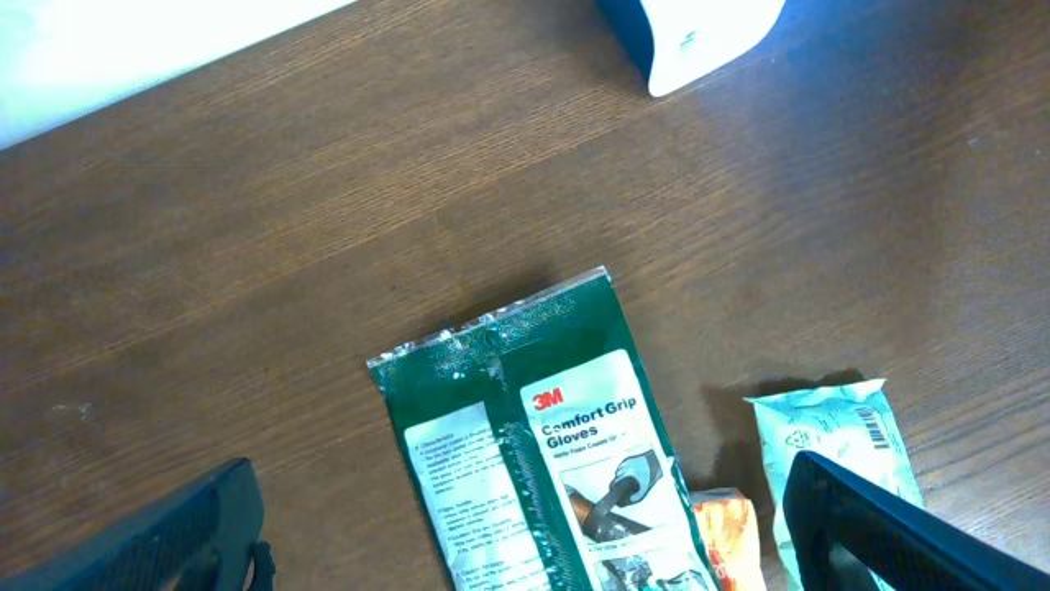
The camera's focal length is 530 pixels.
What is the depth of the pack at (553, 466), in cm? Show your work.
Real size ≈ 13.3 cm
Edges: (427, 513), (664, 425)
Size in pixels = √((664 - 427)² + (513 - 425)²) = 253 px
Distance = focal length · real size / size in pixels = 530 · 13.3 / 253 = 27.9 cm
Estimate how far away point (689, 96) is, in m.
0.329
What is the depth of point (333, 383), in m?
0.305
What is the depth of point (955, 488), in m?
0.296
